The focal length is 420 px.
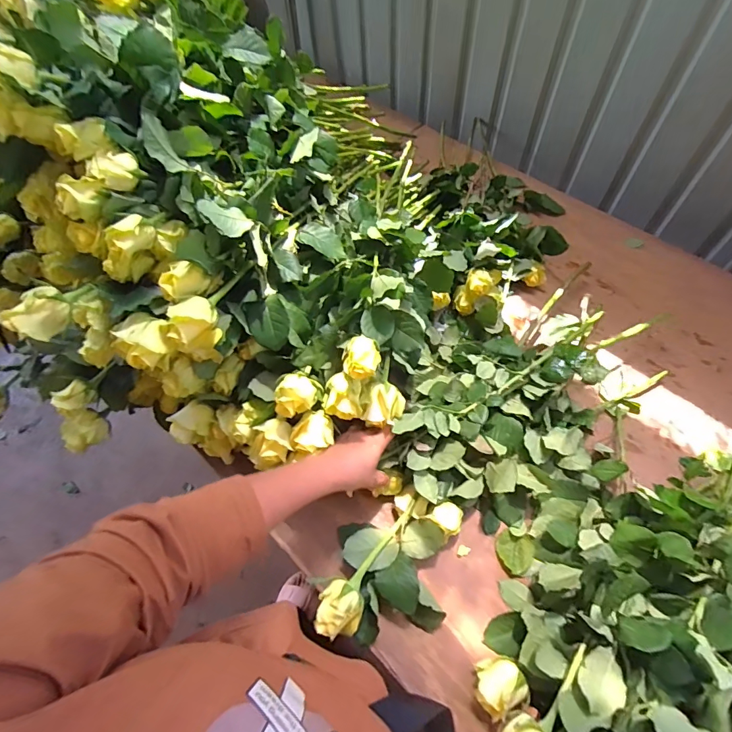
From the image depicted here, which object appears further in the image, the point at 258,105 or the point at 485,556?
the point at 258,105

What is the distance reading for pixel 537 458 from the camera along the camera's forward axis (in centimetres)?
55.9

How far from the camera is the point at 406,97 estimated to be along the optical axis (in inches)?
45.65

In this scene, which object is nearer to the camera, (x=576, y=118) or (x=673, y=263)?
(x=673, y=263)

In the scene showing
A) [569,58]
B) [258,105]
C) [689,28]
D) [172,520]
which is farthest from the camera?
[569,58]

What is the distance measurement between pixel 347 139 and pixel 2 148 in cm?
49.8

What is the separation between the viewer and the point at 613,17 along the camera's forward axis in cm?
76.9

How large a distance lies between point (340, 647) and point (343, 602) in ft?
0.17

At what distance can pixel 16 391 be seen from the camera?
151.0 cm

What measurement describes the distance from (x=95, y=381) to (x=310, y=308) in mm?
303

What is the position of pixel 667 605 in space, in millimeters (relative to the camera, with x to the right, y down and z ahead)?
(299, 238, 423)

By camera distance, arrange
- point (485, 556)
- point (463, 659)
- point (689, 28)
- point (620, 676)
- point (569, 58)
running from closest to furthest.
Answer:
point (620, 676), point (463, 659), point (485, 556), point (689, 28), point (569, 58)

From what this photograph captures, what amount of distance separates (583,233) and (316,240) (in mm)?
602

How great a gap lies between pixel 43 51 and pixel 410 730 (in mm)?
738

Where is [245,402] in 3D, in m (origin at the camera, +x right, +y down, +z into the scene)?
(-0.148, 0.044, 0.510)

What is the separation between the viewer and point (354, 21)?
3.719 ft

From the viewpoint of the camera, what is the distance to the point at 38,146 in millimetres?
425

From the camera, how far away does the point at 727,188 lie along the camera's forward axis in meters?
0.82

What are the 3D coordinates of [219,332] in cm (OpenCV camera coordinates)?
(-15.3, -3.5, 43.2)

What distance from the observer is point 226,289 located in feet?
1.51

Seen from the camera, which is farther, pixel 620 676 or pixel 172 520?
pixel 620 676

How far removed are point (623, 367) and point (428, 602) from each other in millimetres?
476

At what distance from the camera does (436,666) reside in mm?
462
